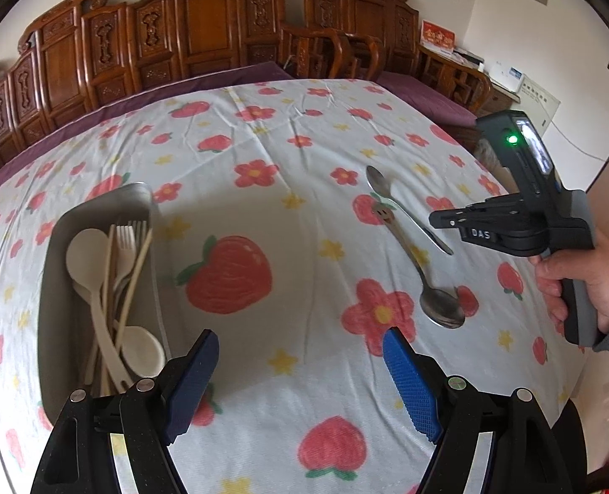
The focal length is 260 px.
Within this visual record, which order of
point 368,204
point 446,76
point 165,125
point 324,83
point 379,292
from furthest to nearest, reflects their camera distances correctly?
point 446,76 → point 324,83 → point 165,125 → point 368,204 → point 379,292

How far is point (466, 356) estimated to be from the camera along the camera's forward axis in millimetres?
188

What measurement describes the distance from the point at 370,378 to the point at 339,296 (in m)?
0.073

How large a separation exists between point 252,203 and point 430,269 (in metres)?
0.198

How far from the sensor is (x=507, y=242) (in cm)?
14.6

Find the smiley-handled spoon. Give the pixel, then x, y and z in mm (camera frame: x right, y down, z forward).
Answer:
(442, 308), at (125, 54, 205)

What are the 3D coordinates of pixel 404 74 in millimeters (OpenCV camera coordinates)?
(579, -1013, 1178)

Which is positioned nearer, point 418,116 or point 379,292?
point 379,292

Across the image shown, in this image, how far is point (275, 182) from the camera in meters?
0.293

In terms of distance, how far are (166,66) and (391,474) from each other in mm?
1337

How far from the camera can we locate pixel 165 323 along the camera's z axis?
138 millimetres

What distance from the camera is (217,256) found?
8.92 inches

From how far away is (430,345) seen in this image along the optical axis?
193 mm

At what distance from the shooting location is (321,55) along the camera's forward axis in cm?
67.8

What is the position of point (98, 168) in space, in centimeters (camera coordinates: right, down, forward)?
(-32.5, -13.2, 30.1)

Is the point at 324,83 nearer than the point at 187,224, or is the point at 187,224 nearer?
the point at 187,224

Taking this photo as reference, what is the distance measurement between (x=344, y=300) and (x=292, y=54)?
42.40 inches

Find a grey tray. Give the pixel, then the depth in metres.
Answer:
(101,205), 0.197 metres

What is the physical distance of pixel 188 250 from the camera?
0.746 ft
